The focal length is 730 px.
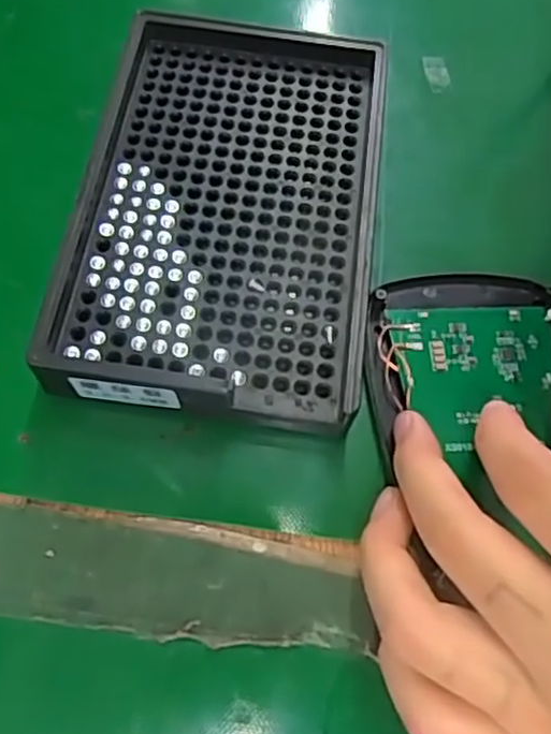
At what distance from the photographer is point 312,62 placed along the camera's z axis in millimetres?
251

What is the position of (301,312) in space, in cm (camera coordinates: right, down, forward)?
(0.8, -1.7, 21.6)

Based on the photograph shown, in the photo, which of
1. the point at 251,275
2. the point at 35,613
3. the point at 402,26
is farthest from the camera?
the point at 402,26

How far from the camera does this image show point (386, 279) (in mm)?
233

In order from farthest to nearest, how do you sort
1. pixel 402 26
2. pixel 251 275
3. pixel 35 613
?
pixel 402 26 → pixel 251 275 → pixel 35 613

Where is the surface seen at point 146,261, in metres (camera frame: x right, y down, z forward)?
(-0.039, -0.033, 0.219)

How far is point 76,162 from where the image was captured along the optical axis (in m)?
0.24

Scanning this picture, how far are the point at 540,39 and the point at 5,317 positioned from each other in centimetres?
23.7

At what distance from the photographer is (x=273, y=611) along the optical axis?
0.649ft

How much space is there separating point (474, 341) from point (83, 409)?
11.9cm

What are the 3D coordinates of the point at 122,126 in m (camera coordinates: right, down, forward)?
(-0.051, -0.081, 0.236)

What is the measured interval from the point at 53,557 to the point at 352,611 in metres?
0.08

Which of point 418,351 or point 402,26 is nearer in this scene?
point 418,351

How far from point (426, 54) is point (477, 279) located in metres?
0.10

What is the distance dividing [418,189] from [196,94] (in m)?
0.09

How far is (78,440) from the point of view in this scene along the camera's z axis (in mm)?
212

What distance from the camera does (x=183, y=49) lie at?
250 mm

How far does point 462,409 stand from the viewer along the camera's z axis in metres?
0.22

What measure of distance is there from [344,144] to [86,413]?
0.12 meters

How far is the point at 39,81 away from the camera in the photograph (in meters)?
0.26

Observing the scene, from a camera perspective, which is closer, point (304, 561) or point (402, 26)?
point (304, 561)

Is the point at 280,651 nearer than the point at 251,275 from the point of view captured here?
Yes

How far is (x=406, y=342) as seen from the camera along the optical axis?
222 millimetres
